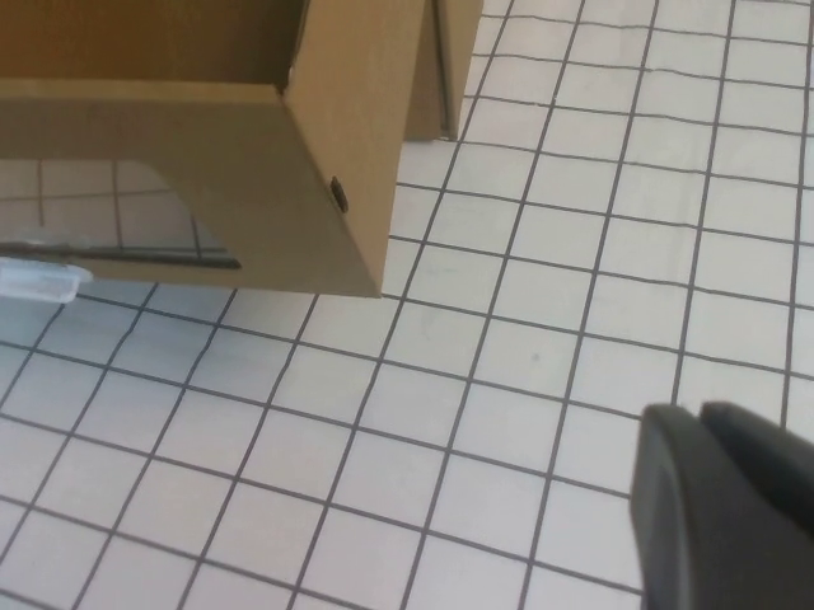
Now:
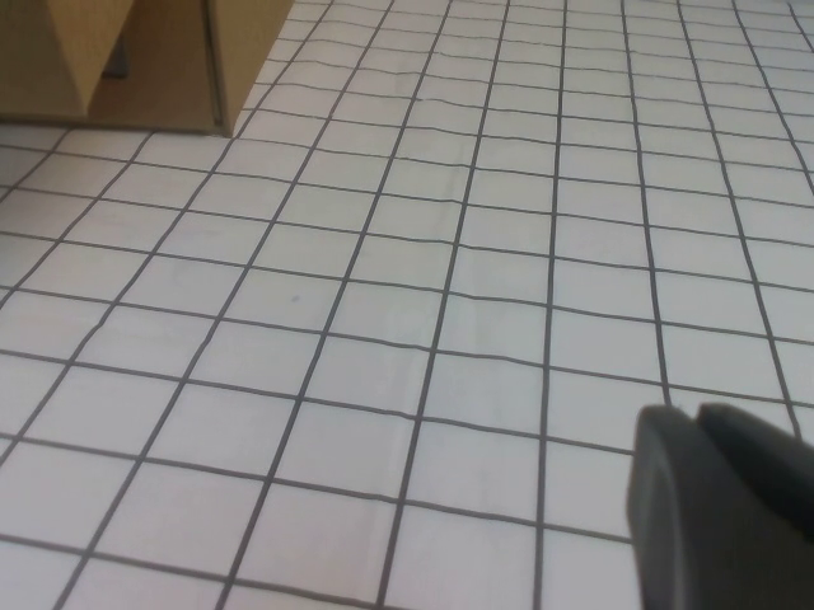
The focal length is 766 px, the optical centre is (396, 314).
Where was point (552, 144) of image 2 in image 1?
[797, 135]
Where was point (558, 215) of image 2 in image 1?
[801, 245]
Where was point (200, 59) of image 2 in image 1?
[431, 82]
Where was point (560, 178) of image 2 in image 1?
[804, 188]
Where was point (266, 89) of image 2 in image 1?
[485, 64]
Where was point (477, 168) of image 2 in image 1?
[713, 175]
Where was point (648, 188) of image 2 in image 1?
out of view
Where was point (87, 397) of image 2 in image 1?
[373, 464]
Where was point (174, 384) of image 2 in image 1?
[441, 454]
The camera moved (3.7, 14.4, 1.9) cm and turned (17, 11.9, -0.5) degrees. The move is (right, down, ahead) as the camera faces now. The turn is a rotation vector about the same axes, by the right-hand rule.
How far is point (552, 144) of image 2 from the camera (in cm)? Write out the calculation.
Match in image 1: (797, 135)
Lens distortion: small
Corrected for the turn = (797, 135) rotated by (-17, -11.9, 0.5) degrees = (605, 374)
Parallax in y = 374 - 144 = 230 px
Pixels from centre = 374 - 314 = 60 px
Depth = (focal length · move down - pixels from centre · move ahead) / parallax = (766 · 14.4 - 60 · 1.9) / 230 = (11030.4 - 114) / 230 = 10916.4 / 230 = 47.5 cm
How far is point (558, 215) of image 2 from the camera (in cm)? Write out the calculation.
Match in image 1: (801, 245)
Lens distortion: small
Corrected for the turn = (801, 245) rotated by (-17, -11.9, 0.5) degrees = (619, 475)
Parallax in y = 475 - 215 = 260 px
Pixels from centre = 475 - 314 = 161 px
Depth = (focal length · move down - pixels from centre · move ahead) / parallax = (766 · 14.4 - 161 · 1.9) / 260 = (11030.4 - 305.9) / 260 = 10724.5 / 260 = 41.2 cm
